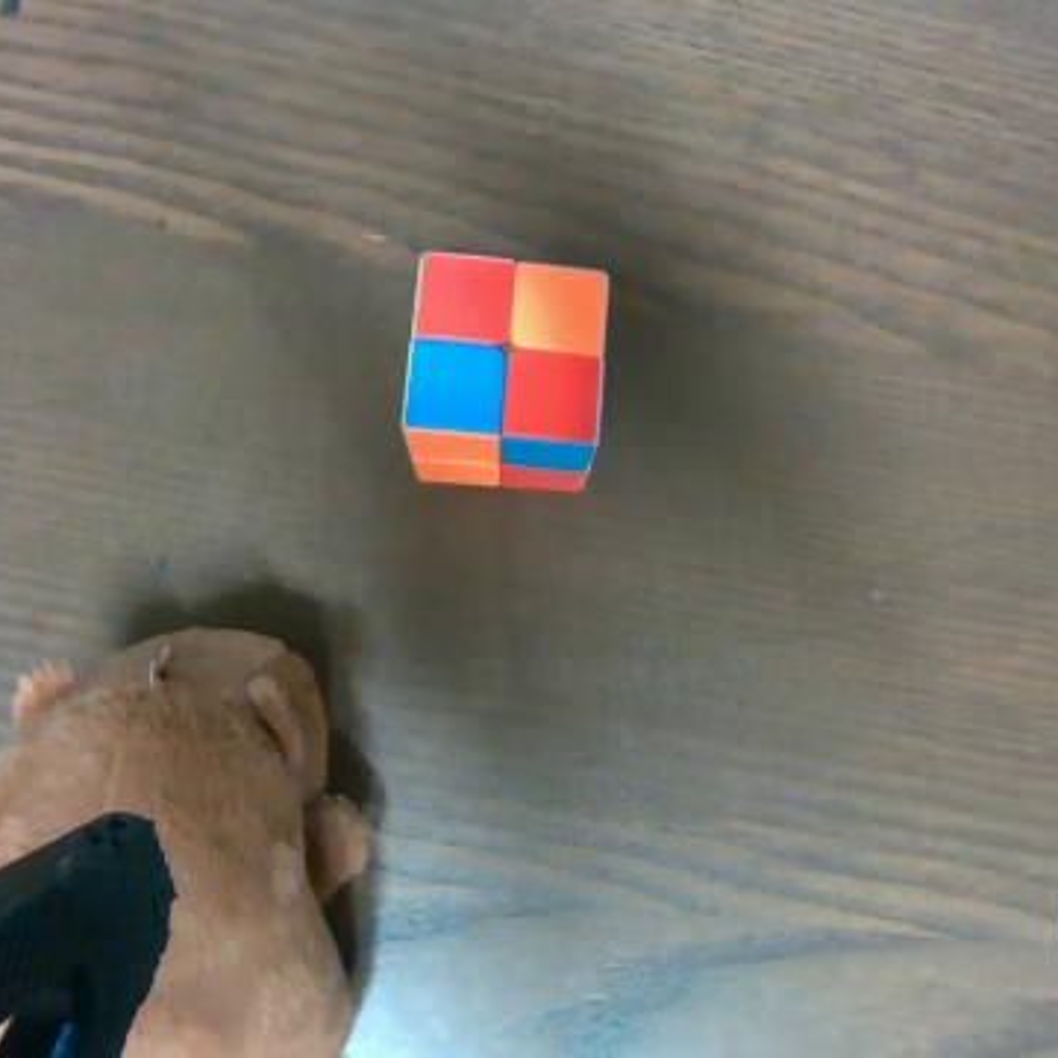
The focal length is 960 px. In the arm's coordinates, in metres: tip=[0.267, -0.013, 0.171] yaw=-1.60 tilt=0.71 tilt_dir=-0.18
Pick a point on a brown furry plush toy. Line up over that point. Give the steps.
Brown furry plush toy: pixel (174, 736)
Spot straight below the gripper: (514, 803)
Error right in the picture ≈ -0.073 m
Error up in the picture ≈ 0.015 m
Picture right, in the arm's axes = (cos(yaw), sin(yaw)) = (cos(-1.60), sin(-1.60)) = (-0.029, -1.000)
Picture up, in the arm's axes = (-sin(yaw), cos(yaw)) = (1.000, -0.029)
Move = error right × picture right + error up × picture up = -0.073 × (-0.029, -1.000) + 0.015 × (1.000, -0.029) = (0.017, 0.073) m
Target = tip + move = (0.267, -0.013) + (0.017, 0.073) = (0.284, 0.060) m
Length of the move = √(0.017² + 0.073²) = 0.075 m
Lined up already (within 0.02 m)? 0.075 ≥ 0.02, so no
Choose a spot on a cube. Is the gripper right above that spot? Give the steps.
Cube: pixel (501, 401)
Spot straight below the gripper: (514, 803)
Error right in the picture ≈ -0.010 m
Error up in the picture ≈ 0.100 m
Picture right, in the arm's axes = (cos(yaw), sin(yaw)) = (cos(-1.60), sin(-1.60)) = (-0.029, -1.000)
Picture up, in the arm's axes = (-sin(yaw), cos(yaw)) = (1.000, -0.029)
Move = error right × picture right + error up × picture up = -0.010 × (-0.029, -1.000) + 0.100 × (1.000, -0.029) = (0.100, 0.007) m
Target = tip + move = (0.267, -0.013) + (0.100, 0.007) = (0.367, -0.006) m
Length of the move = √(0.100² + 0.007²) = 0.100 m
Lined up (within 0.02 m)? 0.100 ≥ 0.02, so no
